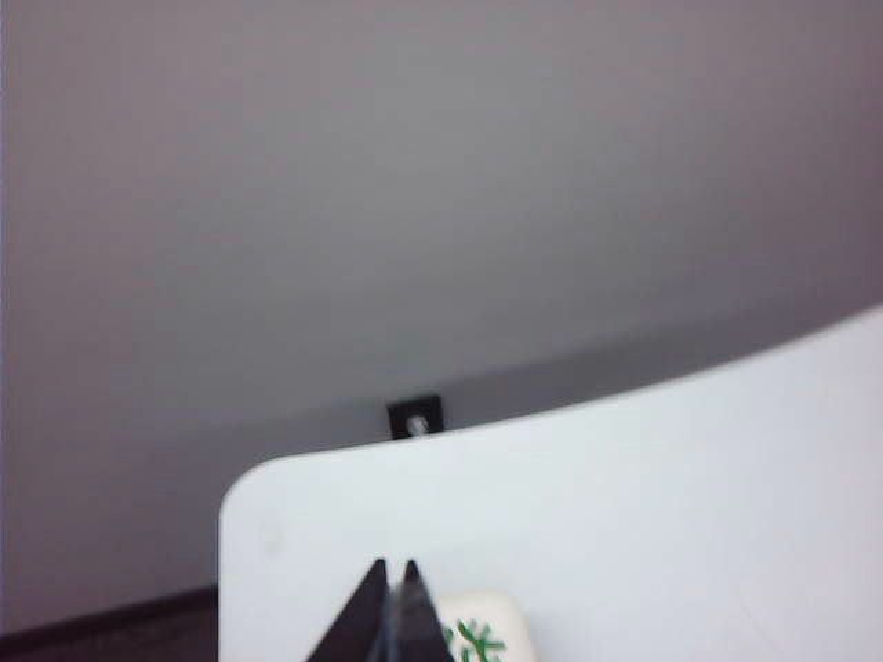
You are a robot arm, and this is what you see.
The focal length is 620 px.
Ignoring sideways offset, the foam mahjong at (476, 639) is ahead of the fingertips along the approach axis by 0.162 m.
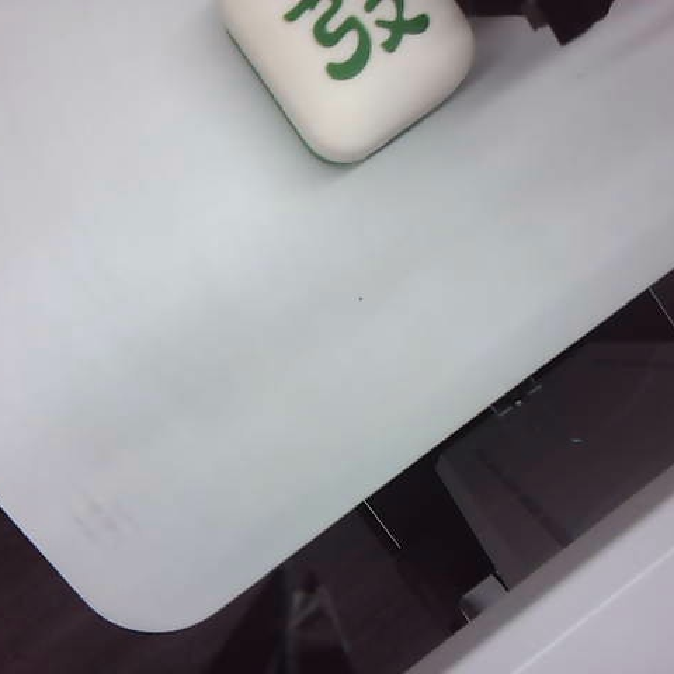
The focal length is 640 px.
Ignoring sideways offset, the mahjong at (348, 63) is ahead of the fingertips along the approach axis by 0.235 m.
